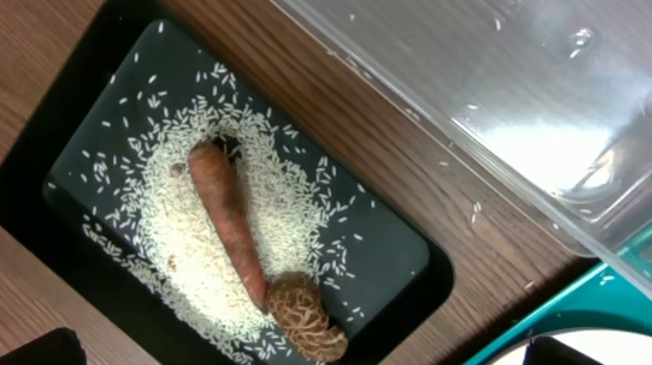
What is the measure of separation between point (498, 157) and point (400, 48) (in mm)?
92

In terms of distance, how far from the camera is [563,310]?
12.12 inches

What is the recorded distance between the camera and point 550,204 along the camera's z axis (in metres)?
0.29

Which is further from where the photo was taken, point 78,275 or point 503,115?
point 78,275

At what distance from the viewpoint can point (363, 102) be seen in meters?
0.30

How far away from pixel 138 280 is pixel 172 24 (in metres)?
0.19

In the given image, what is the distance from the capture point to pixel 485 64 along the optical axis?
0.941ft

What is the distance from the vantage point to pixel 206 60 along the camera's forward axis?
304mm

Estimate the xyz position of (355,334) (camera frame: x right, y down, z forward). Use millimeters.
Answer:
(20, 109, 327)

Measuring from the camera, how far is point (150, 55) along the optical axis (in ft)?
1.01

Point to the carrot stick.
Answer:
(230, 225)

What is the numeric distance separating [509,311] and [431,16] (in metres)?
0.20

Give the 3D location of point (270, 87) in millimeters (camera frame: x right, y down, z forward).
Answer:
(-38, -63, 307)

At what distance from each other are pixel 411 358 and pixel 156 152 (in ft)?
0.76

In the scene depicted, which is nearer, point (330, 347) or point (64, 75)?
point (64, 75)

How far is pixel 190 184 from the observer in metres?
0.32

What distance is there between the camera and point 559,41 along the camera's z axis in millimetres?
281

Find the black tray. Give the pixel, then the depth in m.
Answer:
(64, 149), 0.325 m
